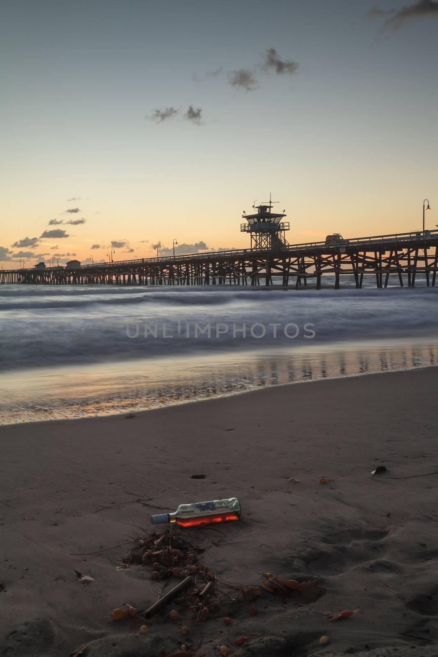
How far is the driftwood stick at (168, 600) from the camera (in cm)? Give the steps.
Endpoints: (143, 617), (193, 577)
Physical span ≈ 26.8 cm
Apparent span = √((193 - 143)² + (617 - 577)²) = 64 px
Focal length ≈ 470 px
Depth = focal length · physical span / apparent span = 470 · 26.8 / 64 = 196.8 cm
